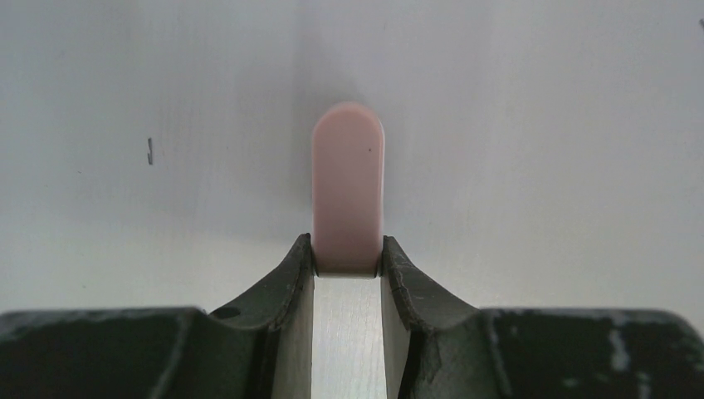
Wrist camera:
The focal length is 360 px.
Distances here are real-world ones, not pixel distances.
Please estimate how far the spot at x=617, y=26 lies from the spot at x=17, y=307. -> about 31.1 cm
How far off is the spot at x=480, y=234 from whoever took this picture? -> about 16.0 cm
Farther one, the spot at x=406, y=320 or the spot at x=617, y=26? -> the spot at x=617, y=26
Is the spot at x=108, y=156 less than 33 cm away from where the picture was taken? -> yes
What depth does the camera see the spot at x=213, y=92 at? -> about 15.8 cm
